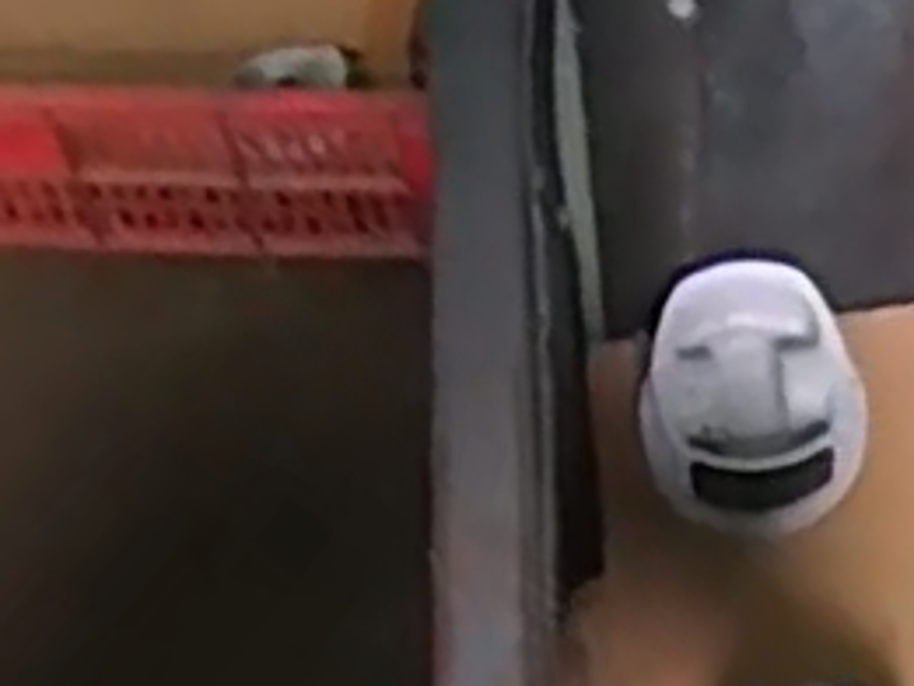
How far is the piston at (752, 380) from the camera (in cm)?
69.9
